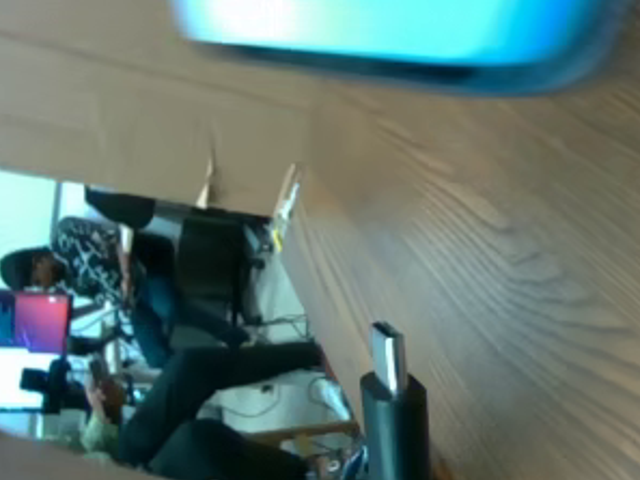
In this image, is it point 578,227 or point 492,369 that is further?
point 492,369

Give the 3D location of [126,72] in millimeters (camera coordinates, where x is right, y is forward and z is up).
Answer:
(-209, 827, 184)

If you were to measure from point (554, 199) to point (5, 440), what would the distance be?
33.2 cm

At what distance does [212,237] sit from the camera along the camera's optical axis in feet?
12.331

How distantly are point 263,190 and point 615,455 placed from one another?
650 millimetres

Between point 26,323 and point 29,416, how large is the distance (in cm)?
32.6

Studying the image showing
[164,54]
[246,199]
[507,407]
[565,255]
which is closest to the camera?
[565,255]

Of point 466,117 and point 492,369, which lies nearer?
point 492,369

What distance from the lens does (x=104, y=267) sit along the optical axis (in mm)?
3701

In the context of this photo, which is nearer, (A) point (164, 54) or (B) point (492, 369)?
(B) point (492, 369)

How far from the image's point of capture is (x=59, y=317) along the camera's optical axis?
268.1 centimetres

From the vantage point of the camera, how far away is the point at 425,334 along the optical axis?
0.562m

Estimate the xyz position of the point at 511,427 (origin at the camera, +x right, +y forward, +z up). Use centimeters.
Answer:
(12.6, 44.0, -12.3)

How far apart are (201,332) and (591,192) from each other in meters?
3.318

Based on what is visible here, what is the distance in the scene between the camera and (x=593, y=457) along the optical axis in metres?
0.367

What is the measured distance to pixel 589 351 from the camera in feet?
1.257

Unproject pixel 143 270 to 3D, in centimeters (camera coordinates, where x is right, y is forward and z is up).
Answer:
(-86.9, 368.8, -16.0)

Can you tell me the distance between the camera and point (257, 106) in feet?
2.910

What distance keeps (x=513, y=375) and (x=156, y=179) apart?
22.35 inches

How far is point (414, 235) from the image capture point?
23.89 inches

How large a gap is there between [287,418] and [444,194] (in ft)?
8.764

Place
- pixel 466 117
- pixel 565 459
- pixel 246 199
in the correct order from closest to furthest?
pixel 565 459, pixel 466 117, pixel 246 199

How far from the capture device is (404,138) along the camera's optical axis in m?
0.652
